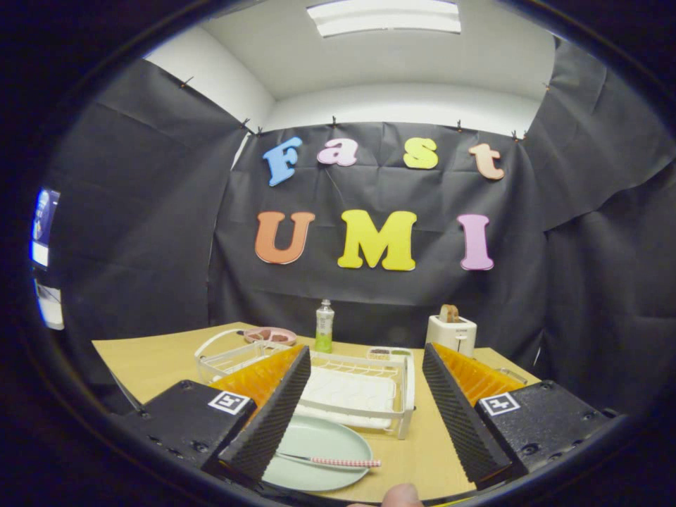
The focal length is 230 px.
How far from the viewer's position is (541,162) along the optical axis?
72.1 centimetres

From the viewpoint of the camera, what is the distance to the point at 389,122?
1.167 meters

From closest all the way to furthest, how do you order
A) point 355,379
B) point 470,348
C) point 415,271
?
1. point 355,379
2. point 470,348
3. point 415,271

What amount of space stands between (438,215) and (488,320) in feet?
2.053

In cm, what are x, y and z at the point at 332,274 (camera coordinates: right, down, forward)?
(-2.9, 10.9, 104.2)

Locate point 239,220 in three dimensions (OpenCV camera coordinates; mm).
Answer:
(-547, -204, 1147)

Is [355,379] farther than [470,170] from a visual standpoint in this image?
No

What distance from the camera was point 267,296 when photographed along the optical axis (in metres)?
1.059

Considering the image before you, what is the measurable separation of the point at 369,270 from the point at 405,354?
18.49 inches

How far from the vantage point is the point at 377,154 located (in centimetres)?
113.0

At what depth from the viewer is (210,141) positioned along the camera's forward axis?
998 mm

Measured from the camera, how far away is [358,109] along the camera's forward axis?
1380 millimetres

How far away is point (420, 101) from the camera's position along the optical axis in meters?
1.263

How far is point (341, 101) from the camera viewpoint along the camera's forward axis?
57.52 inches

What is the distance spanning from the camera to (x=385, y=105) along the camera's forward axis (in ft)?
4.350

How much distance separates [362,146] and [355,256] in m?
0.727

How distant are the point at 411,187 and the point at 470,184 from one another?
320mm

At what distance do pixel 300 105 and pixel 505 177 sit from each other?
5.756 feet

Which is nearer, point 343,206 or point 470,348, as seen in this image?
point 470,348

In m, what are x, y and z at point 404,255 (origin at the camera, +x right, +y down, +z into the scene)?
(0.299, 0.012, 0.996)

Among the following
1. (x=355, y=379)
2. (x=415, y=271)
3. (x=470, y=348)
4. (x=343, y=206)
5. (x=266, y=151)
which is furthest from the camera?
(x=266, y=151)

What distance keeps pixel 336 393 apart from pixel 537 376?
1082 mm

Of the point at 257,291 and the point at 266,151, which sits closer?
the point at 257,291
